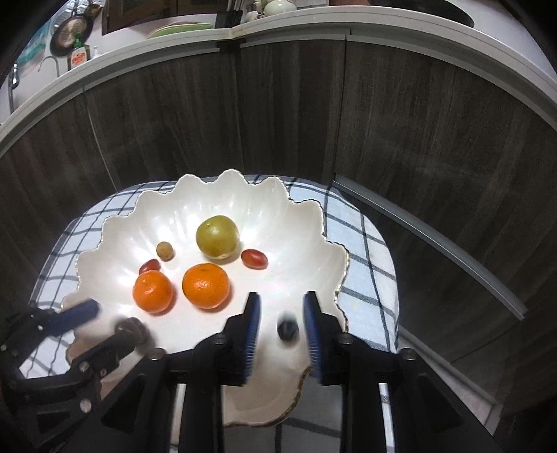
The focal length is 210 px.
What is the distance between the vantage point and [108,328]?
157mm

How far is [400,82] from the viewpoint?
0.245m

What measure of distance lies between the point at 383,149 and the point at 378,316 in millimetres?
312

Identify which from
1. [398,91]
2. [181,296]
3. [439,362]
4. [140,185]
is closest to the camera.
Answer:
[181,296]

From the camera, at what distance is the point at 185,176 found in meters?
0.253

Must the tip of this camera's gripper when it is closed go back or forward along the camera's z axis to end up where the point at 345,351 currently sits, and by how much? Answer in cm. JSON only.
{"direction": "back", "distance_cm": 5.9}

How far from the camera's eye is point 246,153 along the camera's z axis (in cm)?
70.3

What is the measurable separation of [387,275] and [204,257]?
0.721ft

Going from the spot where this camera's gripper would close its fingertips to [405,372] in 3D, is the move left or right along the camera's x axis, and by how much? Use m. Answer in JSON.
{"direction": "right", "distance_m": 0.042}

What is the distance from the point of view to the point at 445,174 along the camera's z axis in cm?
27.9

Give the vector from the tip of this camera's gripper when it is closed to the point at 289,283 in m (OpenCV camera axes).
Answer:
(0.006, 0.006, 0.079)

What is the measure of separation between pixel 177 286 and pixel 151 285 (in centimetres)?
4.1

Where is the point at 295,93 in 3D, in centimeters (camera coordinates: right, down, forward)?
(3.0, -34.1, 41.9)

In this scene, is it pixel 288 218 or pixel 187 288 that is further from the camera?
pixel 288 218

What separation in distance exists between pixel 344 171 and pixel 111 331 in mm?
504

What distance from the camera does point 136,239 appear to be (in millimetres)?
230

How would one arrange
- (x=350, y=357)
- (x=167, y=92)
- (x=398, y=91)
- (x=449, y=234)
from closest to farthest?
1. (x=350, y=357)
2. (x=398, y=91)
3. (x=449, y=234)
4. (x=167, y=92)

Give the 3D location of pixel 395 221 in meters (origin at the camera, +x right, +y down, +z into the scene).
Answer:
(0.241, -0.039, 0.412)

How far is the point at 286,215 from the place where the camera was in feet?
0.738

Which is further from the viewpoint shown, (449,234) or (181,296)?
(449,234)

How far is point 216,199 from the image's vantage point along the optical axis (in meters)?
0.259

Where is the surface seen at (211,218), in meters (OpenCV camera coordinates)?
(-0.076, -0.022, 0.217)

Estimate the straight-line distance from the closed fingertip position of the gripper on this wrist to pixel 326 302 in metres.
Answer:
0.042

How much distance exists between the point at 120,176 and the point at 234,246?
1.615 feet

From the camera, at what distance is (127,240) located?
221mm

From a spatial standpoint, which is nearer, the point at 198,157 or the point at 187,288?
the point at 187,288

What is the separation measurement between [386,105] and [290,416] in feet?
1.477
